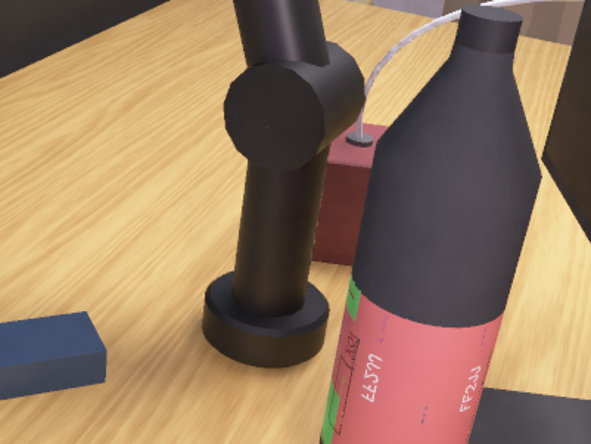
(1) What distance is the block at pixel (9, 360) from the camera at? Use a full sentence.
Solution: From the viewpoint of this photo, the block at pixel (9, 360) is 63.3 cm away.
(2) Camera distance of the bottle at pixel (428, 289)? Use a full sentence.
Solution: The camera is separated from the bottle at pixel (428, 289) by 49.6 cm.
(3) distance from camera to the spot at (83, 353)? Use a full sentence.
Solution: The z-distance from the camera to the spot at (83, 353) is 65.2 cm.
(4) Work out whether the spot at (344, 15) or the spot at (355, 220) is the more distant one. Use a full sentence.
Solution: Of the spot at (344, 15) and the spot at (355, 220), the one with the larger depth is the spot at (344, 15).
(5) What's the depth of the spot at (451, 223) in this frame? Use a full sentence.
Solution: Along the camera's viewing axis, the spot at (451, 223) is 47.8 cm out.
(6) Say the depth of the spot at (339, 80). Use a full sentence.
Solution: The range from the camera to the spot at (339, 80) is 65.1 cm.
(7) Compared with the spot at (330, 323), is the spot at (423, 338) closer to the camera? (yes/no)
Solution: yes
